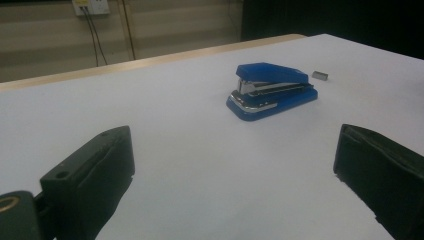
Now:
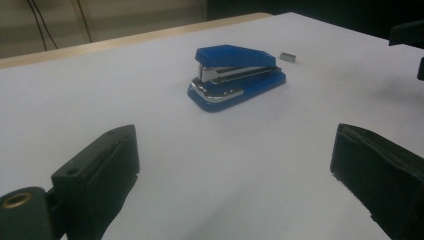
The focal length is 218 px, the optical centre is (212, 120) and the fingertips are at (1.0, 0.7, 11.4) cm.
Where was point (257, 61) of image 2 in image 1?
[291, 78]
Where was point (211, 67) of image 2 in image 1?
[250, 81]
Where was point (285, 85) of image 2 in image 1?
[317, 100]
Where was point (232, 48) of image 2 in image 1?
[269, 65]
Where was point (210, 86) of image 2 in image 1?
[247, 98]
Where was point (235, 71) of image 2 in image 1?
[270, 86]
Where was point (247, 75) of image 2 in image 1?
[281, 90]
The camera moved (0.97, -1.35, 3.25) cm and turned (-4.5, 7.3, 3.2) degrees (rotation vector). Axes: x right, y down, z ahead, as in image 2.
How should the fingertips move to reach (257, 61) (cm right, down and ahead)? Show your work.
Same point in image 1: (291, 78)
Lens distortion: small
Corrected for the turn = (291, 78) rotated by (4.5, -7.3, -3.2) degrees = (259, 58)
Shift in y = 58 - 61 = -3 px, too small to triangulate
Depth by eye ≈ 26.4 cm
Right of the camera = (x - centre x) * depth / focal length = (257 - 212) * 26.4 / 218 = 5.4 cm
Down from the camera = (y - centre y) * depth / focal length = (61 - 120) * 26.4 / 218 = -7.1 cm
From the fingertips = (right, down, depth) - fingertips = (5.4, -7.1, 26.4) - (1.0, 0.7, 11.4) = (4.4, -7.8, 15.0) cm
Between the fingers? no
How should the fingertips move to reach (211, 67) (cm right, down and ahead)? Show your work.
Same point in image 1: (250, 81)
Lens distortion: small
Corrected for the turn = (250, 81) rotated by (4.5, -7.3, -3.2) degrees = (220, 62)
Shift in x = 220 - 211 = 9 px, too small to triangulate
Depth by eye ≈ 22.7 cm
Right of the camera = (x - centre x) * depth / focal length = (211 - 212) * 22.7 / 218 = -0.1 cm
Down from the camera = (y - centre y) * depth / focal length = (67 - 120) * 22.7 / 218 = -5.5 cm
From the fingertips = (right, down, depth) - fingertips = (-0.1, -5.5, 22.7) - (1.0, 0.7, 11.4) = (-1.1, -6.2, 11.3) cm
Between the fingers? no
